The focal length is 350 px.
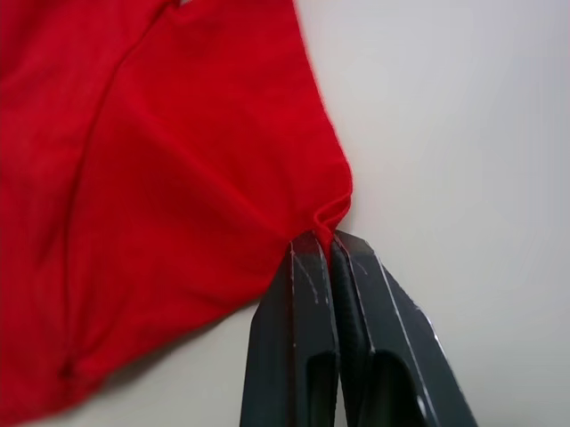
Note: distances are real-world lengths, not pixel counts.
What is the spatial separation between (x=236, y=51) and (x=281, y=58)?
0.057 feet

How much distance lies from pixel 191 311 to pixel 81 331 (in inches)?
1.69

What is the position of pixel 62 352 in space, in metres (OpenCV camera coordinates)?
(-0.078, 0.049, 0.121)

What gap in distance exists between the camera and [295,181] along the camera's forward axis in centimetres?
10.1

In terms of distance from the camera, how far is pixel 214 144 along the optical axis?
115 mm

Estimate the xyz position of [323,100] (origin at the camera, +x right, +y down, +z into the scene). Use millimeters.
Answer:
(13, -37, 115)

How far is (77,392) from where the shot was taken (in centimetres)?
12.2

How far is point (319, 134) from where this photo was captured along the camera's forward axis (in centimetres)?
10.5

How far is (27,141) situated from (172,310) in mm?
89

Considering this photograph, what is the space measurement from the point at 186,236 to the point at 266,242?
29 millimetres

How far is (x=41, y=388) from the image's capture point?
0.410ft

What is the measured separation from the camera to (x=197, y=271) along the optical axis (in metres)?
0.109

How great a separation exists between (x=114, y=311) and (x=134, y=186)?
4.3cm

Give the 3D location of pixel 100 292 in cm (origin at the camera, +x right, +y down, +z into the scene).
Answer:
(-6.3, 2.7, 11.8)

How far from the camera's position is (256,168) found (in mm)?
108

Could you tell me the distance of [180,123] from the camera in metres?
0.120

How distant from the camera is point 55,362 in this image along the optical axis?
0.402 feet

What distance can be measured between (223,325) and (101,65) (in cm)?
10.9
